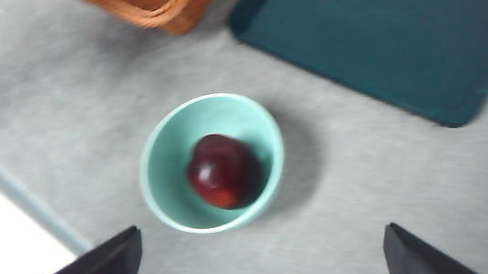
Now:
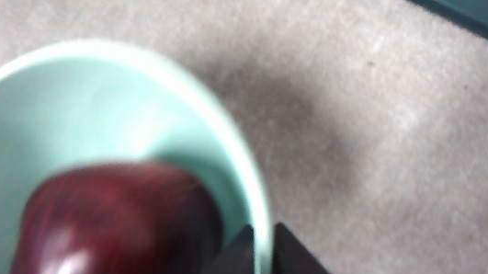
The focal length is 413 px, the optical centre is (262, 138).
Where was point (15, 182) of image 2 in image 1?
[175, 152]
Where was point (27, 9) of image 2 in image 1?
[166, 94]
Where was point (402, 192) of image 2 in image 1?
[332, 153]
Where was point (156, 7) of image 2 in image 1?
[227, 90]
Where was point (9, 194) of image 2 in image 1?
[173, 157]
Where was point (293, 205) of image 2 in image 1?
[288, 163]
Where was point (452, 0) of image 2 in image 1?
[347, 80]
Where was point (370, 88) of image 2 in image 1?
[318, 115]
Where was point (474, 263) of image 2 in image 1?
[360, 177]
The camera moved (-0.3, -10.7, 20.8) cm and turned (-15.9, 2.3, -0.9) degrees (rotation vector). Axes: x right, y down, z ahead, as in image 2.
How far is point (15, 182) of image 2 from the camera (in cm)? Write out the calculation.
Match in image 1: (175, 152)
Lens distortion: small
Corrected for the turn = (175, 152) rotated by (15.9, -2.3, 0.9) degrees = (155, 33)
Disparity in y = 33 - 182 = -149 px
Pixels from centre = 33 - 138 = -105 px
Depth = (focal length * move down - pixels from centre * move ahead) / disparity = (413 * (-10.7) - (-105) * 20.8) / (-149) = (-4419.1 - (-2184)) / (-149) = -2235.1 / (-149) = 15.0 cm
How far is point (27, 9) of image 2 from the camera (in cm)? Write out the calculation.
Match in image 1: (166, 94)
Lens distortion: small
Corrected for the turn = (166, 94) rotated by (15.9, -2.3, 0.9) degrees = (142, -32)
Disparity in x = 142 - 27 = 115 px
Pixels from centre = 142 - 262 = -120 px
Depth = (focal length * move right - pixels from centre * move ahead) / disparity = (413 * (-0.3) - (-120) * 20.8) / 115 = (-123.9 - (-2496)) / 115 = 2372.1 / 115 = 20.6 cm
